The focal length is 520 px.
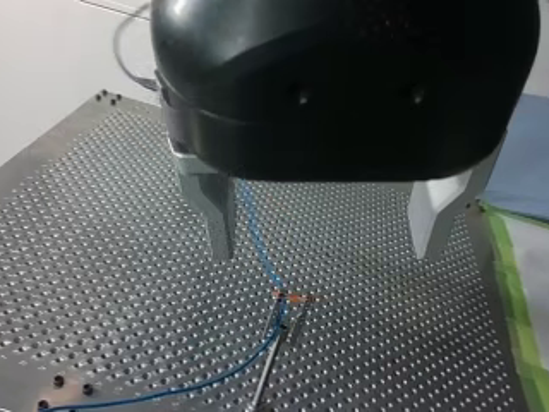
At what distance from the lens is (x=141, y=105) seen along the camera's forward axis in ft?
3.531

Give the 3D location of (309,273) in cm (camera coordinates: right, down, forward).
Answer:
(5.1, 9.9, 75.3)

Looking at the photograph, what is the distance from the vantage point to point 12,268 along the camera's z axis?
632 millimetres

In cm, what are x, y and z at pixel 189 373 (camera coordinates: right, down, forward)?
(-9.3, 18.2, 56.6)

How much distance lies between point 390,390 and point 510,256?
0.442 m

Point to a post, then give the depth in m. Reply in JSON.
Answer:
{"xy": [270, 364], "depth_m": 0.570}

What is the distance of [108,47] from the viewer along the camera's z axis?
153.7 centimetres

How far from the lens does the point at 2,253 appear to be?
0.649 metres

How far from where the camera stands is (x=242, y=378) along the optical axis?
0.576 metres

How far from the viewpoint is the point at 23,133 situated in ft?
5.706

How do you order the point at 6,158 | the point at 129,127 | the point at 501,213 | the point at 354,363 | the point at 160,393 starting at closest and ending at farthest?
the point at 160,393 → the point at 354,363 → the point at 129,127 → the point at 501,213 → the point at 6,158

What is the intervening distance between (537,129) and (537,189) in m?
0.246

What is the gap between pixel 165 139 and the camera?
0.981 metres

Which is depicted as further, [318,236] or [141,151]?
[141,151]

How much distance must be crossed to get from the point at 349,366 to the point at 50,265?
1.272 ft

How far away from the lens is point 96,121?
97.9cm

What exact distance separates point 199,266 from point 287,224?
0.621 feet

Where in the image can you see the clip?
[294,297]

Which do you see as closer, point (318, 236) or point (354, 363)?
point (354, 363)
